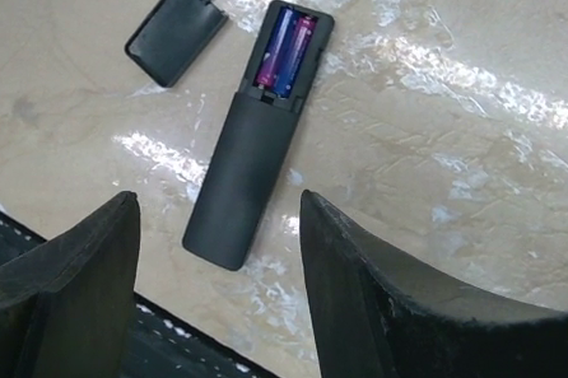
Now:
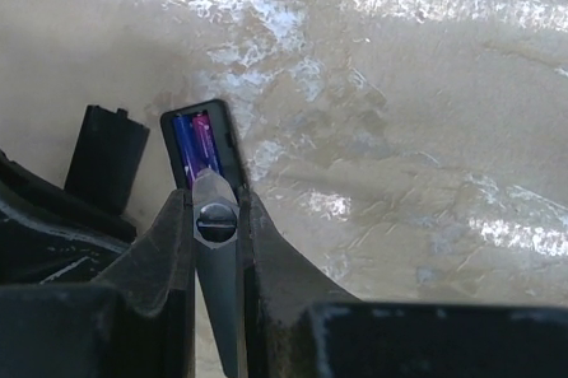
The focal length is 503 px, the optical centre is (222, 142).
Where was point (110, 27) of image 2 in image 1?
out of view
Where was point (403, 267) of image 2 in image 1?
[421, 202]
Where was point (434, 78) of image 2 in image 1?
[504, 34]
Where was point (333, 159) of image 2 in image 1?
[386, 85]
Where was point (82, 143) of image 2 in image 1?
[154, 10]
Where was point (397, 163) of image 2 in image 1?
[446, 103]
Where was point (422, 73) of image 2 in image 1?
[494, 26]
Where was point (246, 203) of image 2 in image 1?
on the gripper
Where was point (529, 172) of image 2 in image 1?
[564, 141]
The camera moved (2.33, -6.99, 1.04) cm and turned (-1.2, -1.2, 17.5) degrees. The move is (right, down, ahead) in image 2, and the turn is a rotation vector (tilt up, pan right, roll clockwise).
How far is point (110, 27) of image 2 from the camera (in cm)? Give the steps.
Match in image 1: out of view, so can't triangulate
Depth ≈ 27.8 cm
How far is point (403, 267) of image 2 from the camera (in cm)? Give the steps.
Match in image 1: (421, 202)
Lens distortion: small
Without the rotation = (421, 202) rotated by (1.2, 1.2, -17.5) degrees = (440, 127)
Shift in y = 127 - 267 = -140 px
Pixels from centre = 127 - 142 = -15 px
Depth = (focal length × move down - pixels from centre × move ahead) / shift = (503 × (-6.99) - (-15) × 1.04) / (-140) = (-3515.97 - (-15.6)) / (-140) = -3500.37 / (-140) = 25.0 cm
